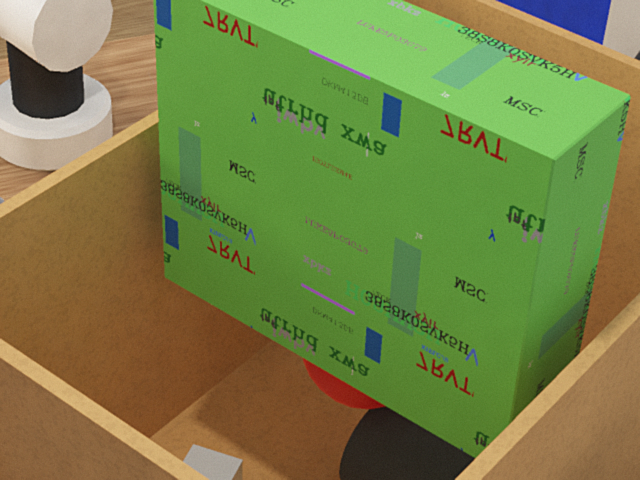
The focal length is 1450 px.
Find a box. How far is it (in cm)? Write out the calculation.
Location: (386, 197)
Endpoints: (158, 113), (591, 292)
Size in pixels = √((591 - 158)² + (292 - 113)²) = 469 px
Actual size ≈ 21.8 cm
Distance = focal length · actual size / size in pixels = 1450 · 21.8 / 469 = 67.4 cm
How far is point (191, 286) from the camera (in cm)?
74.2
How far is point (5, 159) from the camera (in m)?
1.05
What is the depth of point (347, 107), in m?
0.60
